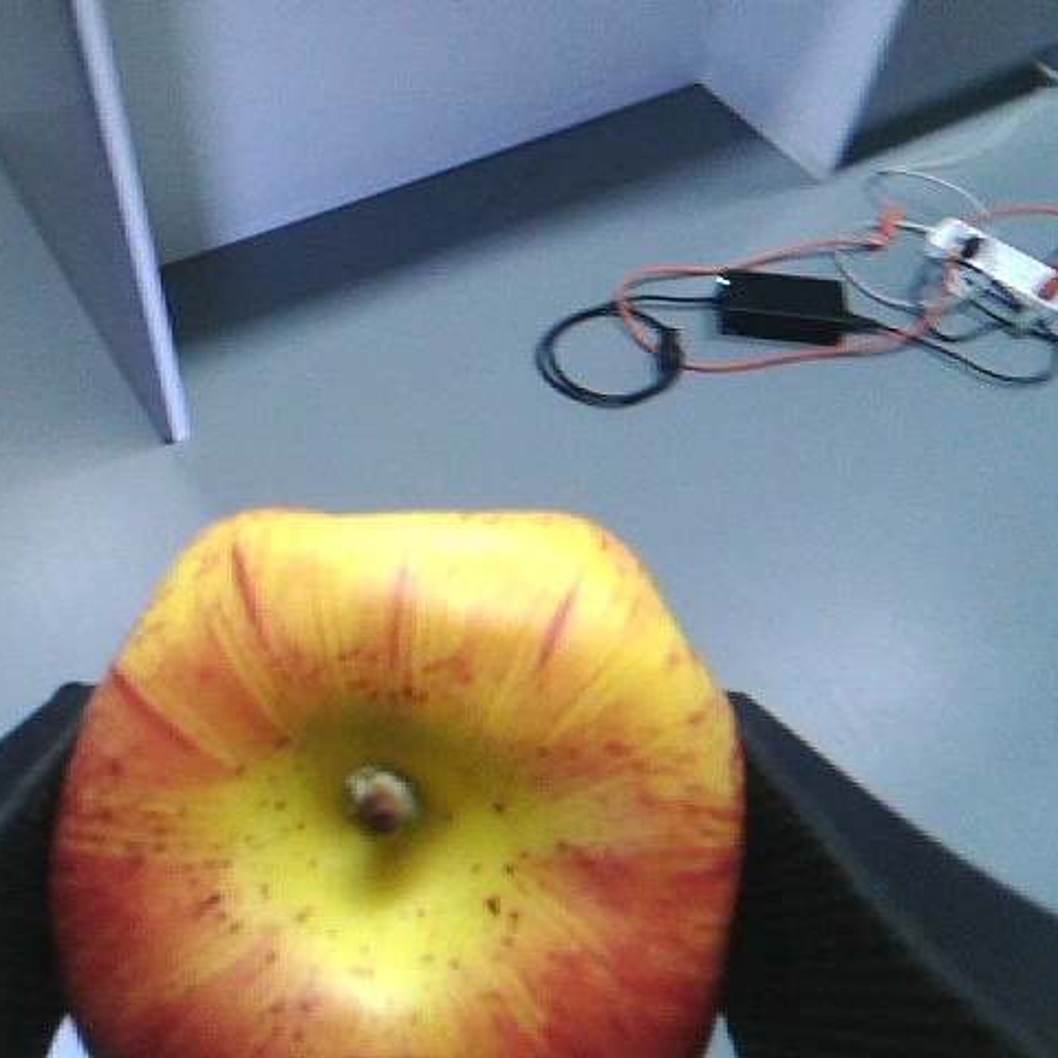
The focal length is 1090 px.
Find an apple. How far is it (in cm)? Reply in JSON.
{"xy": [400, 799], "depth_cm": 9.7}
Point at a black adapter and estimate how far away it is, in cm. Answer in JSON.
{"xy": [776, 307], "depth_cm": 155.7}
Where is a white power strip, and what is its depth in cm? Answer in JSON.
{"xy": [1037, 285], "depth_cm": 164.0}
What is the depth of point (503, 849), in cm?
9.4
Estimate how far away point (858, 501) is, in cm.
141.9
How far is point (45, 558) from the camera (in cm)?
129.7
